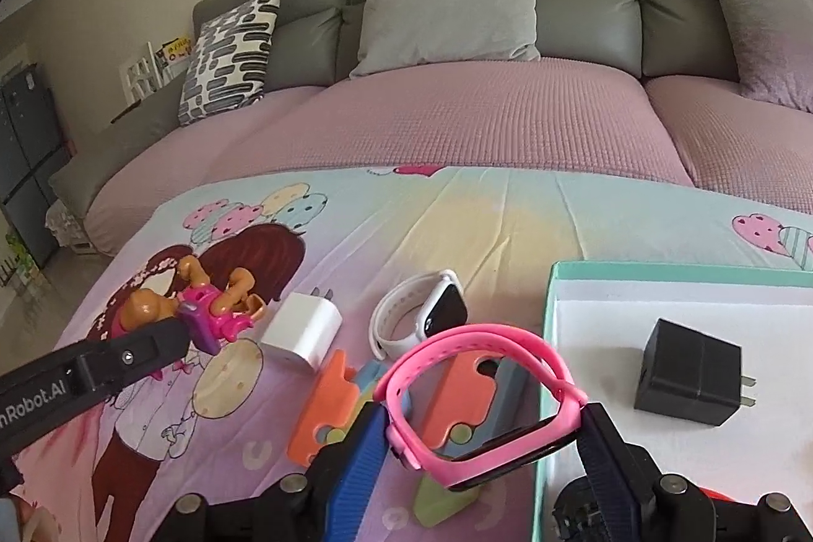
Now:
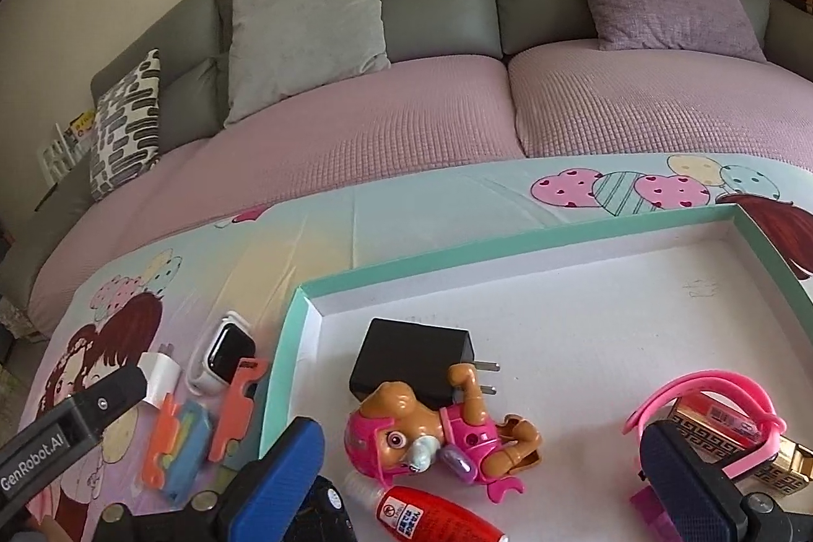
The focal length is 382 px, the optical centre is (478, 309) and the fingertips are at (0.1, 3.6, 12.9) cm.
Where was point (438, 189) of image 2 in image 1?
[648, 199]
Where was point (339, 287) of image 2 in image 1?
[591, 275]
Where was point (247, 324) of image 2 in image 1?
[461, 289]
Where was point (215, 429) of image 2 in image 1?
[430, 406]
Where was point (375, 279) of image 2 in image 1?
[634, 277]
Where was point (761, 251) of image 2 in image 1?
out of view
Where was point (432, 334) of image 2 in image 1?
[715, 344]
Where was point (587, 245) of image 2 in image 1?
[796, 290]
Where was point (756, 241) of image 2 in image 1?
out of view
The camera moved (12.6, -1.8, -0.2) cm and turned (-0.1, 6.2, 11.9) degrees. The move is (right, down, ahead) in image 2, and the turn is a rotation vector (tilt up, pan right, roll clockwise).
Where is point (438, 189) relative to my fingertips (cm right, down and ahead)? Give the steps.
Same point in image 1: (648, 199)
Lens distortion: too large to triangulate
Depth ≈ 31.5 cm
Right of the camera ≈ -3.5 cm
Down from the camera ≈ -10.3 cm
Offset = (right, down, depth) - fingertips = (-3.5, -10.3, 31.5) - (0.1, 3.6, 12.9) = (-3.6, -13.9, 18.6) cm
Would the fingertips close on that exact spot? no
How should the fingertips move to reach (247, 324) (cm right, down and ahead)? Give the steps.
Same point in image 1: (461, 289)
Lens distortion: too large to triangulate
Depth ≈ 23.6 cm
Right of the camera ≈ -16.5 cm
Down from the camera ≈ 1.1 cm
Offset = (right, down, depth) - fingertips = (-16.5, 1.1, 23.6) - (0.1, 3.6, 12.9) = (-16.6, -2.5, 10.7) cm
Would the fingertips close on that exact spot? no
